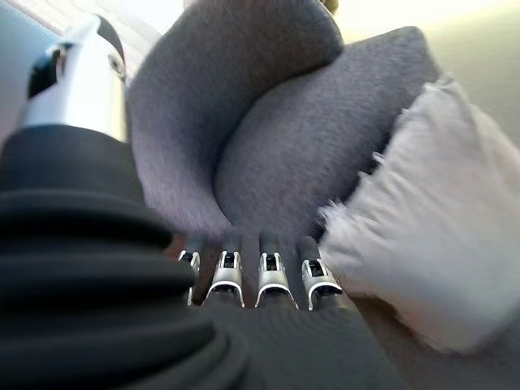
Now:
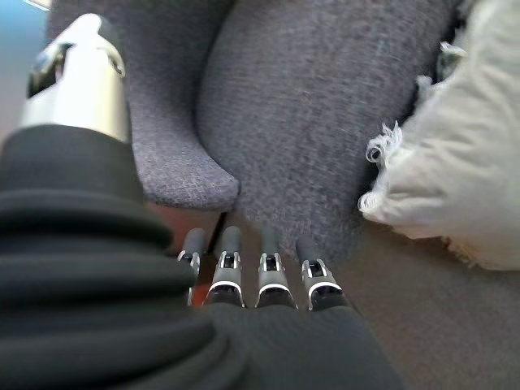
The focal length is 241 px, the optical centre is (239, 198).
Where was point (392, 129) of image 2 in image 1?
[335, 203]
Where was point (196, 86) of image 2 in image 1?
[220, 150]
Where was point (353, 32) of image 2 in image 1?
[318, 137]
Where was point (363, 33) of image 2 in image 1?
[323, 139]
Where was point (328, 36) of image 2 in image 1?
[303, 135]
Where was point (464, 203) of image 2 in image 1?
[373, 262]
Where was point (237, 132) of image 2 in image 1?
[239, 188]
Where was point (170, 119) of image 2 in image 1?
[194, 171]
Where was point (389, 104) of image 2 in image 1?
[334, 187]
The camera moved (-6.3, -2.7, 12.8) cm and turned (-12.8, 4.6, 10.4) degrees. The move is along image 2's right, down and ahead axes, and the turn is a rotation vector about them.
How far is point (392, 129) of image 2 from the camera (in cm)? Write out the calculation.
In image 1: (335, 203)
Lens distortion: small
With the camera's turn undone = (335, 203) rotated by (12.8, -4.6, -10.4) degrees = (310, 133)
Parallax in x = 310 - 392 = -82 px
Pixels from centre = 310 - 239 = 71 px
Depth = (focal length * move right - pixels from centre * move ahead) / parallax = (241 * (-6.3) - 71 * 12.8) / (-82) = (-1518.3 - 908.8) / (-82) = -2427.1 / (-82) = 29.6 cm
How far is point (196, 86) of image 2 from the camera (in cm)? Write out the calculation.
In image 1: (220, 150)
Lens distortion: small
With the camera's turn undone = (220, 150) rotated by (12.8, -4.6, -10.4) degrees = (184, 96)
Parallax in x = 184 - 196 = -12 px
Pixels from centre = 184 - 239 = -55 px
Depth = (focal length * move right - pixels from centre * move ahead) / parallax = (241 * (-6.3) - (-55) * 12.8) / (-12) = (-1518.3 - (-704)) / (-12) = -814.3 / (-12) = 67.9 cm
